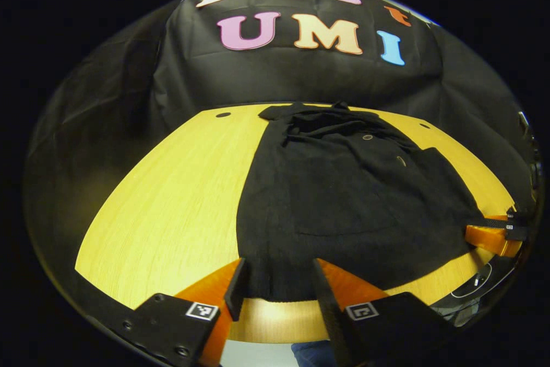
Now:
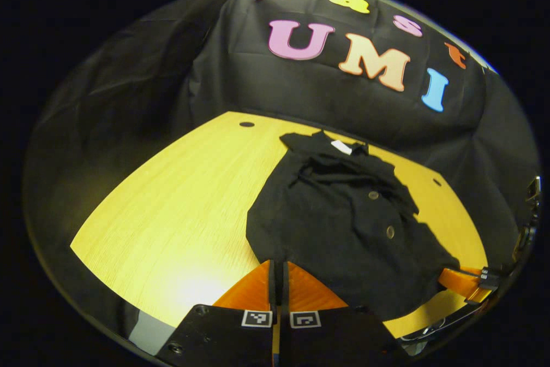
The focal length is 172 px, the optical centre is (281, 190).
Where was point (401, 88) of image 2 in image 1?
[359, 51]
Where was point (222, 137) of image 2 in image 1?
[201, 129]
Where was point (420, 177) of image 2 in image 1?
[407, 123]
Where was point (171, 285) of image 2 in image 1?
[176, 273]
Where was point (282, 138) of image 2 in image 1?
[261, 114]
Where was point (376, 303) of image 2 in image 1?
[423, 236]
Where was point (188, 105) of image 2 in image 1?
[161, 117]
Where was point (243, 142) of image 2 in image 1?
[224, 127]
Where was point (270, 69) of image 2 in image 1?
[231, 63]
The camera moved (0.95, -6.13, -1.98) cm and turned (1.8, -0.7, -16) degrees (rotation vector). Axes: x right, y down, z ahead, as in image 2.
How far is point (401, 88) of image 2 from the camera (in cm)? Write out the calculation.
Same point in image 1: (359, 51)
Lens distortion: too large to triangulate
Estimated depth ≈ 52.5 cm
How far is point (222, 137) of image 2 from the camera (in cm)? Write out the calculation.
Same point in image 1: (201, 129)
Lens distortion: too large to triangulate
Estimated depth ≈ 42.7 cm
